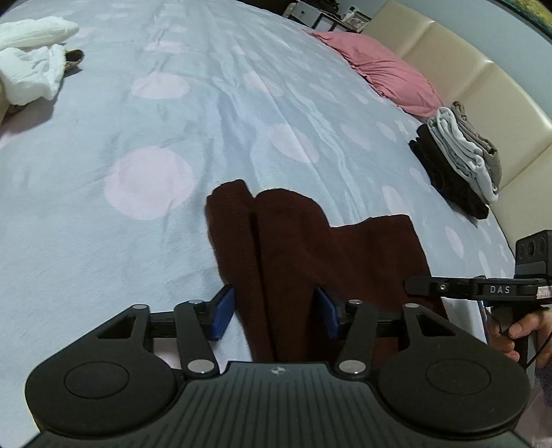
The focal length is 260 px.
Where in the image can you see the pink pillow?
(386,76)

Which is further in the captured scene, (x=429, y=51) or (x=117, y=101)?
(x=429, y=51)

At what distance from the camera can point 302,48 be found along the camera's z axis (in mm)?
691

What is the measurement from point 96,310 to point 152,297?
37mm

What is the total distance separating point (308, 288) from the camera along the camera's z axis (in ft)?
0.464

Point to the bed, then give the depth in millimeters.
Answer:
(155, 145), 197 millimeters

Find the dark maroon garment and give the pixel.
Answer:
(311, 248)

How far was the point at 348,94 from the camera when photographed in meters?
0.567

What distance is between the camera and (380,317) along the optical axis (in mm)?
88

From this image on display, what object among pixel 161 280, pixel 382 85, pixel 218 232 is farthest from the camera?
pixel 382 85

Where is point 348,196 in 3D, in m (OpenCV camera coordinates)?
(0.083, -0.039, 0.291)

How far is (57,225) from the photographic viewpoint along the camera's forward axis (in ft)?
0.403

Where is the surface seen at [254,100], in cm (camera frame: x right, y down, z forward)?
(-3.1, -17.6, 31.7)

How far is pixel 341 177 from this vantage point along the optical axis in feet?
1.013

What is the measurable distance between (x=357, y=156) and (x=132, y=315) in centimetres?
36.5

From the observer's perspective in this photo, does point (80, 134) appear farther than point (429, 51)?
No

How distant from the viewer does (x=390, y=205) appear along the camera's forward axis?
1.103 feet

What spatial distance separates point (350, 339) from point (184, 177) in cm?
17.4

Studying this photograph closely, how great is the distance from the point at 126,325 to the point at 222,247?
92 millimetres

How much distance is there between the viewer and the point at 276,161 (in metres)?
0.262
